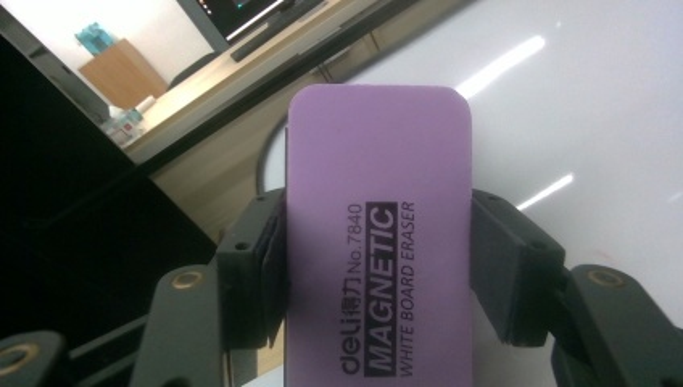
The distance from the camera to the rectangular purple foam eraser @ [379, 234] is 9 centimetres.
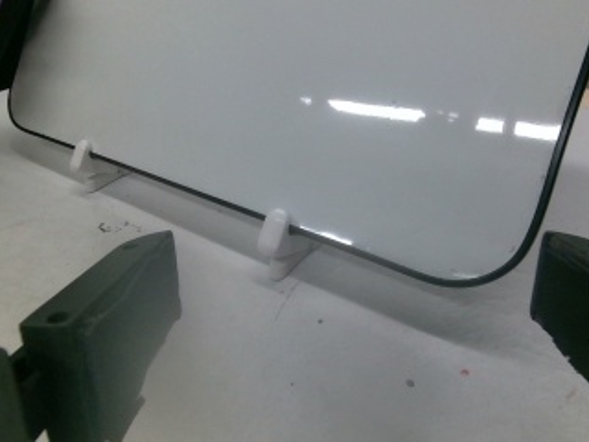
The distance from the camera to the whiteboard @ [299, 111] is 19 centimetres.
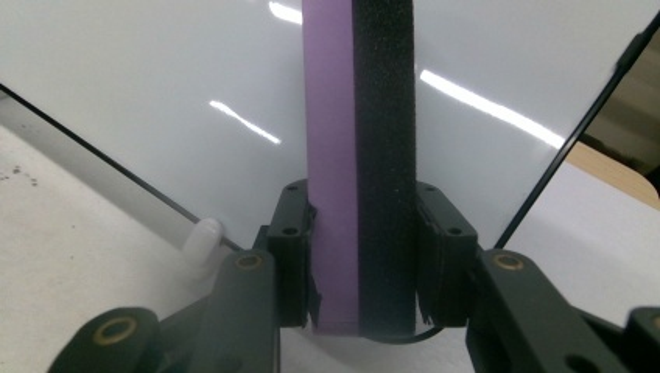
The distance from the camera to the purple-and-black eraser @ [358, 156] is 7 centimetres.
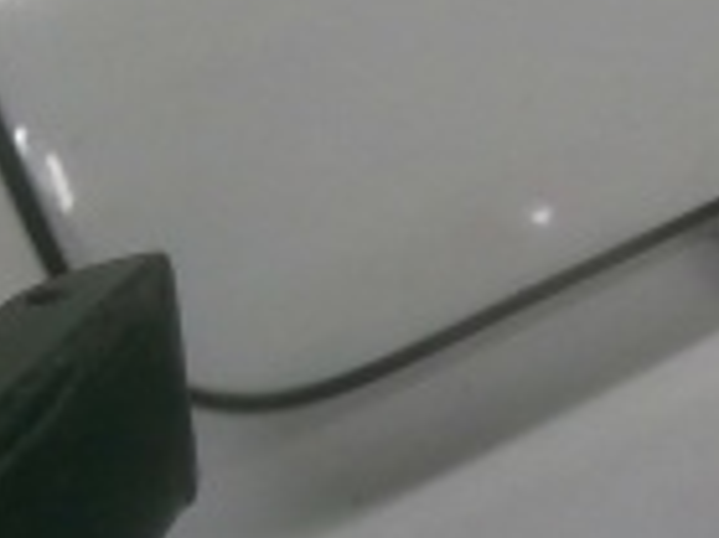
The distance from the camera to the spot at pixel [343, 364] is 18 centimetres.
